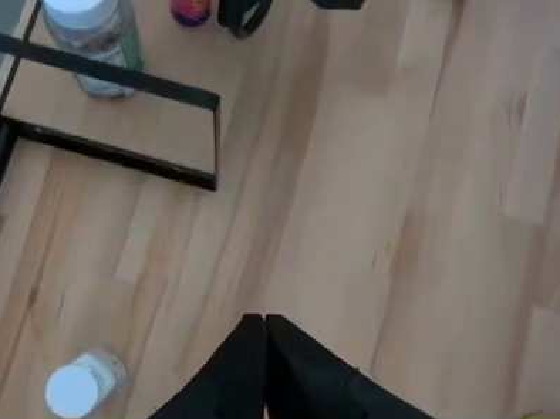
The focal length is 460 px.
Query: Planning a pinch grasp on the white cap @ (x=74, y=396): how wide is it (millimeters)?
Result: 40 millimeters or so.
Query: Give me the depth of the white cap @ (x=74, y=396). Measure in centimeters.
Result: 33.5 centimeters or so.
